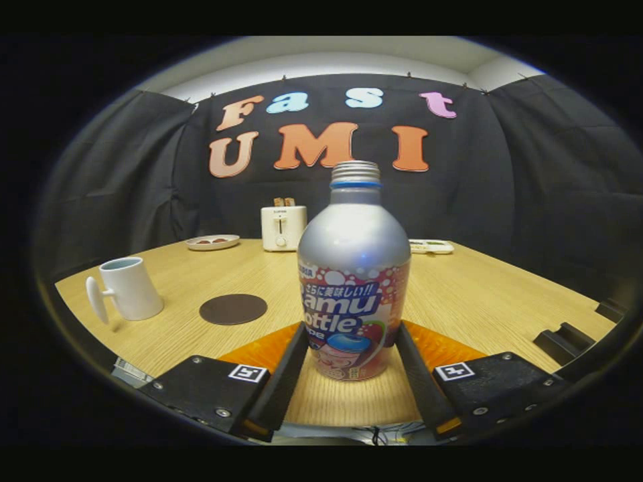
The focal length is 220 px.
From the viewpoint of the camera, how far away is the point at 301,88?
83.7 centimetres

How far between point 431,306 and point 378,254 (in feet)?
0.728

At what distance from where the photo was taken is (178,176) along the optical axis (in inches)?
34.89

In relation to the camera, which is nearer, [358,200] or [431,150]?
[358,200]

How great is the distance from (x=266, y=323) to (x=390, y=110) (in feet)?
3.385

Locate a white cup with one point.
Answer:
(128, 288)

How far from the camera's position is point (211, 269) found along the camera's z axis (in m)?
0.476

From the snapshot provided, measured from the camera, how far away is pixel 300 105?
85.5 cm

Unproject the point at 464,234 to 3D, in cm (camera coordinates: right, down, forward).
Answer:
(62.3, -3.9, 81.7)

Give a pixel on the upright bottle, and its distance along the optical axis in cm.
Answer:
(353, 268), 10.0 cm

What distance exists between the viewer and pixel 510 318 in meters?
0.181

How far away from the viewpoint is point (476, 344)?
15.6 cm

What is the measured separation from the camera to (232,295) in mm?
323

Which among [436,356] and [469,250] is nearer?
[436,356]

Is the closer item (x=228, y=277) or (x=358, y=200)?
(x=358, y=200)

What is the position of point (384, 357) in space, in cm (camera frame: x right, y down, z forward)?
(4.2, 9.3, 12.7)

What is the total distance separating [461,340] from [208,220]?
3.700 ft

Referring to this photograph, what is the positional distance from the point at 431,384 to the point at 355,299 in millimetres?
60

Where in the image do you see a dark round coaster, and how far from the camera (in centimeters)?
[233,309], 27.0 centimeters

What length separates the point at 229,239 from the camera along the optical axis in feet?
2.728
